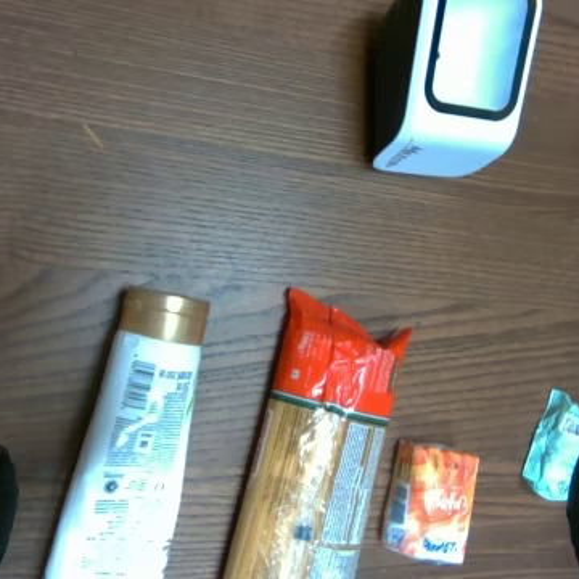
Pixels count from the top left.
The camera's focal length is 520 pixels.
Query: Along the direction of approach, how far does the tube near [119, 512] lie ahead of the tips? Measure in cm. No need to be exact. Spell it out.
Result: Thirteen centimetres.
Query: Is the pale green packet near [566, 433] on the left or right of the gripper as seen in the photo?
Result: Right.
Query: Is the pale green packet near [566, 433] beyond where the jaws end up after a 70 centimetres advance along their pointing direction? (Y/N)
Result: N.
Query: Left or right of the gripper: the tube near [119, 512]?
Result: Left.
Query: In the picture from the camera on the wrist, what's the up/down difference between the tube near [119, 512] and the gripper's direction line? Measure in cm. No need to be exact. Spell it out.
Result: Sixteen centimetres down.
